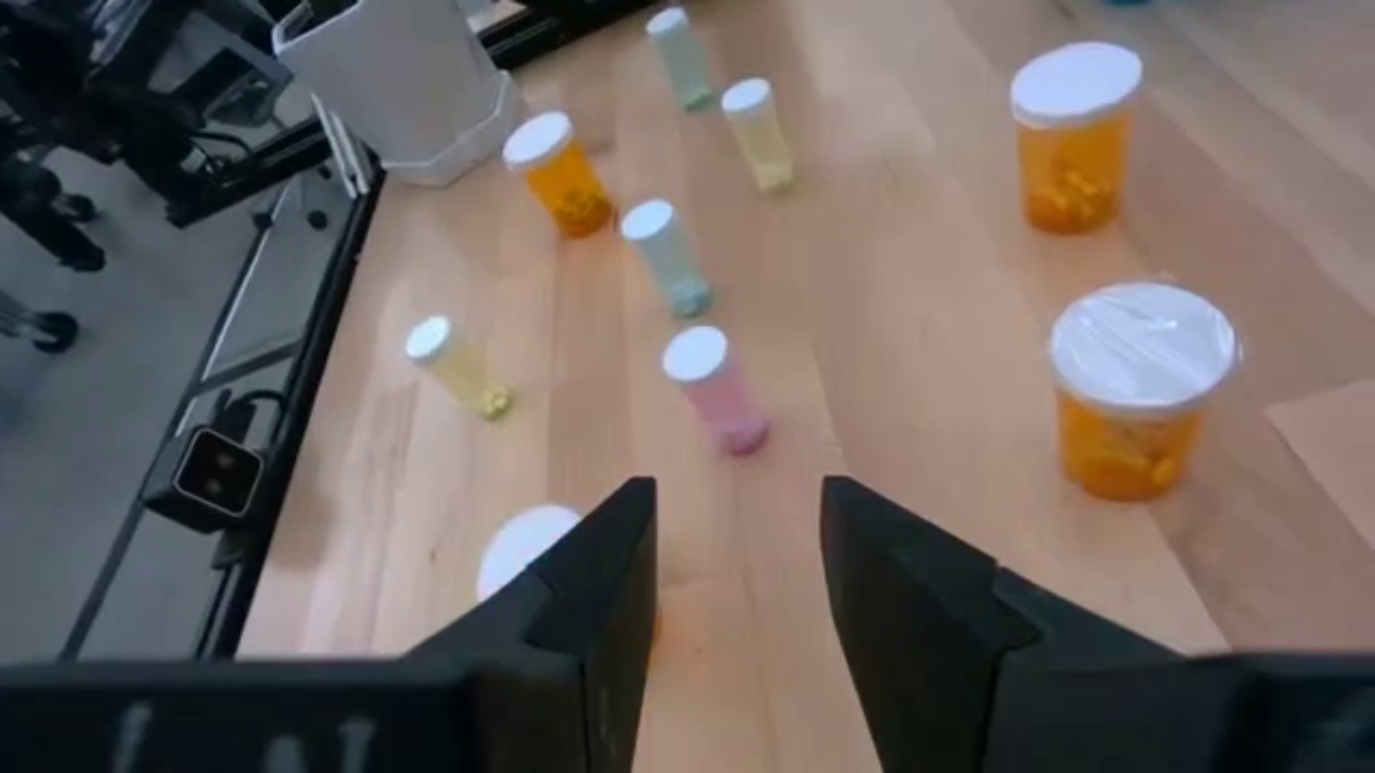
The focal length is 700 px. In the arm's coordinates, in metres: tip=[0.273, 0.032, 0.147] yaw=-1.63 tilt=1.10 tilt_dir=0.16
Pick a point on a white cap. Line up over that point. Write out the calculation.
White cap: at (1081, 78)
Going straight down, the gripper lands at: (918, 735)
Gap right in the picture ~ 0.118 m
Gap up in the picture ~ 0.209 m
Picture right, in the arm's axes = (cos(yaw), sin(yaw)) = (cos(-1.63), sin(-1.63)) = (-0.059, -0.998)
Picture up, in the arm's axes = (-sin(yaw), cos(yaw)) = (0.998, -0.059)
Move = gap right * picture right + gap up * picture up = 0.118 * (-0.059, -0.998) + 0.209 * (0.998, -0.059) = (0.202, -0.130) m
Goal = tip + move = (0.273, 0.032) + (0.202, -0.130) = (0.475, -0.098) m
Length of the move = sqrt(0.202**2 + (-0.130)**2) = 0.240 m
Already lined up (within 0.02 m)? 0.240 >= 0.02, so no
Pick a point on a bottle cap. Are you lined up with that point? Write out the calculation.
Bottle cap: at (542, 136)
Going straight down, the gripper lands at: (918, 735)
Gap right in the picture ~ -0.139 m
Gap up in the picture ~ 0.323 m
Picture right, in the arm's axes = (cos(yaw), sin(yaw)) = (cos(-1.63), sin(-1.63)) = (-0.059, -0.998)
Picture up, in the arm's axes = (-sin(yaw), cos(yaw)) = (0.998, -0.059)
Move = gap right * picture right + gap up * picture up = -0.139 * (-0.059, -0.998) + 0.323 * (0.998, -0.059) = (0.331, 0.120) m
Goal = tip + move = (0.273, 0.032) + (0.331, 0.120) = (0.604, 0.152) m
Length of the move = sqrt(0.331**2 + 0.120**2) = 0.352 m
Lined up (within 0.02 m)? 0.352 >= 0.02, so no
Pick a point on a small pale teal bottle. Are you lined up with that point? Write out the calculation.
Small pale teal bottle: at (652, 228)
Going straight down, the gripper lands at: (918, 735)
Gap right in the picture ~ -0.068 m
Gap up in the picture ~ 0.210 m
Picture right, in the arm's axes = (cos(yaw), sin(yaw)) = (cos(-1.63), sin(-1.63)) = (-0.059, -0.998)
Picture up, in the arm's axes = (-sin(yaw), cos(yaw)) = (0.998, -0.059)
Move = gap right * picture right + gap up * picture up = -0.068 * (-0.059, -0.998) + 0.210 * (0.998, -0.059) = (0.214, 0.055) m
Goal = tip + move = (0.273, 0.032) + (0.214, 0.055) = (0.487, 0.087) m
Length of the move = sqrt(0.214**2 + 0.055**2) = 0.221 m
Lined up (within 0.02 m)? 0.221 >= 0.02, so no
